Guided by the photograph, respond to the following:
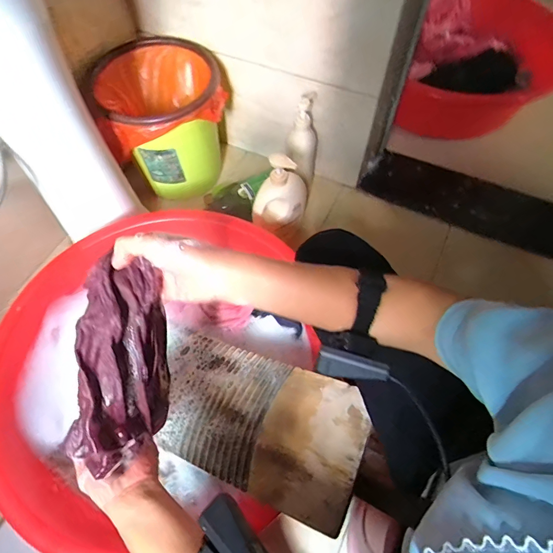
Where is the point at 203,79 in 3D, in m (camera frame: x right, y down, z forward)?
(-0.170, -0.457, 0.853)

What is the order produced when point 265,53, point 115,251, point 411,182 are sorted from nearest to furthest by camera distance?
point 115,251, point 265,53, point 411,182

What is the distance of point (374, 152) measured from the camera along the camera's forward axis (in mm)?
1013

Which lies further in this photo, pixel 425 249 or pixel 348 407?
pixel 425 249

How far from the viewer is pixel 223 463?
54.8cm

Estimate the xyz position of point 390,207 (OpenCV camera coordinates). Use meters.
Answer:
(0.294, -0.179, 0.952)

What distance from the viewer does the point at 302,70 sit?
80.4 centimetres

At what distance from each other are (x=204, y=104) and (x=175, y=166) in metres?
0.177

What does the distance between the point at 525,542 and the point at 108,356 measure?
343mm

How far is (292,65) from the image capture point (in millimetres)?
803

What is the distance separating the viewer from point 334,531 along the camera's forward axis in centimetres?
46.2

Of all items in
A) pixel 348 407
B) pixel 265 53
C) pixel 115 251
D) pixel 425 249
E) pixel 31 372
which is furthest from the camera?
pixel 425 249

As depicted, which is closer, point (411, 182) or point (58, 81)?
point (58, 81)

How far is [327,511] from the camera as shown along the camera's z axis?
471mm

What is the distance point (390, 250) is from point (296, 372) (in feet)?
1.716

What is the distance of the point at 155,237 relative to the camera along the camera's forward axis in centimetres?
34.2

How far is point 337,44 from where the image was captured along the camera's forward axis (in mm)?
730

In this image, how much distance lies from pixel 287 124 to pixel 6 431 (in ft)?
2.834

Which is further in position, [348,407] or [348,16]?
[348,16]

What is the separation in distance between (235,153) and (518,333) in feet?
3.111

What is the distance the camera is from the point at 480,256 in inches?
37.70

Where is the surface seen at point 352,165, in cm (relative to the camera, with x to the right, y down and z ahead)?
(19.4, -28.4, 94.5)

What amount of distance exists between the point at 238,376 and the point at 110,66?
72.3 cm
